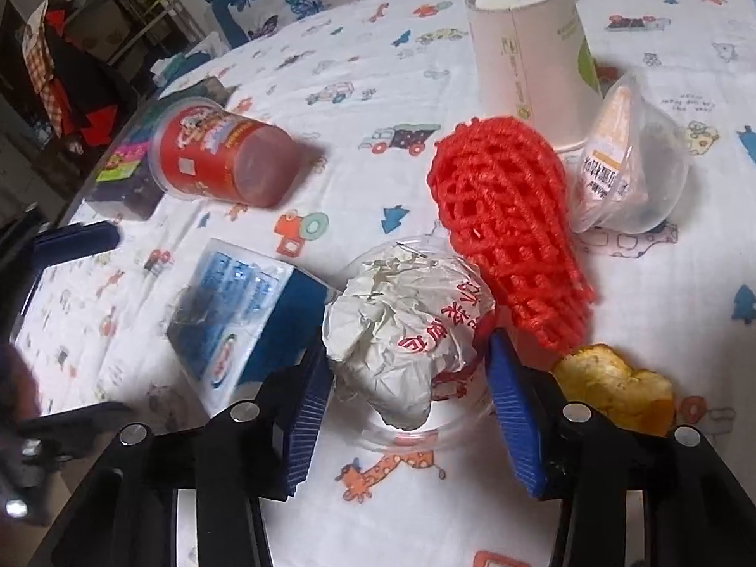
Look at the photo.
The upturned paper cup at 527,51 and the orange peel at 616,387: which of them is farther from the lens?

upturned paper cup

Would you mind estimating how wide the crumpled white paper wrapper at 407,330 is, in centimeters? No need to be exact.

4

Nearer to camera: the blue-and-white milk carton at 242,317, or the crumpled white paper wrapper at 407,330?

crumpled white paper wrapper

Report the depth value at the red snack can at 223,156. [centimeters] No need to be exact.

23

